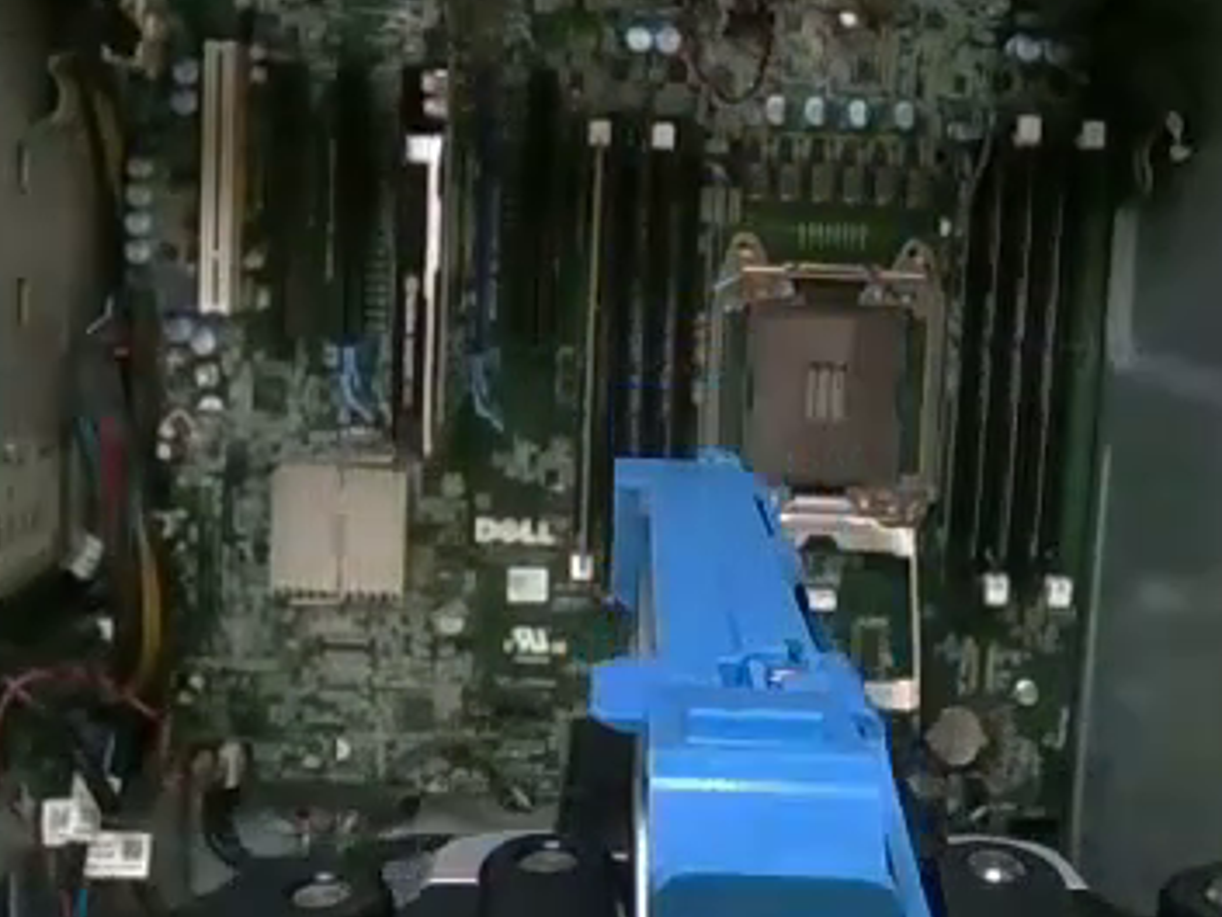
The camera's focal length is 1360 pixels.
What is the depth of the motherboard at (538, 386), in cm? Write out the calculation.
Actual size ≈ 31.2 cm
Edge pixels: (156, 408), (1095, 355)
Size in pixels = √((1095 - 156)² + (408 - 355)²) = 940 px
Distance = focal length · actual size / size in pixels = 1360 · 31.2 / 940 = 45.1 cm
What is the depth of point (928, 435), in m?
0.453
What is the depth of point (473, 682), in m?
0.461
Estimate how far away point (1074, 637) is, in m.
0.462
